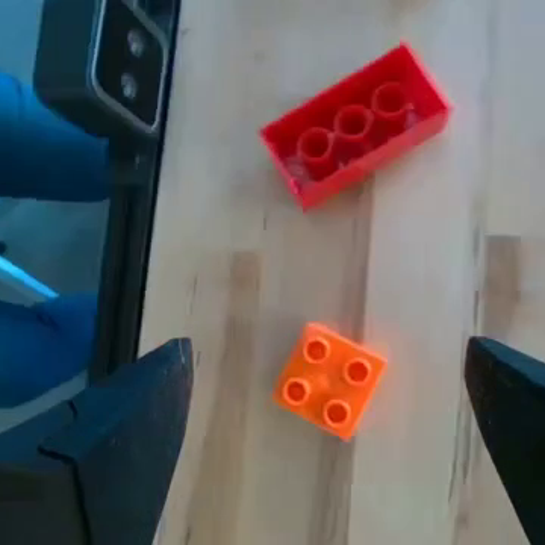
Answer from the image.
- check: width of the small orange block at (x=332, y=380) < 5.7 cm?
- yes
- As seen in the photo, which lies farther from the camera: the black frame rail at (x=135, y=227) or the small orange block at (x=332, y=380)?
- the black frame rail
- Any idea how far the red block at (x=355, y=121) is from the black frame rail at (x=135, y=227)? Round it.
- 10 cm
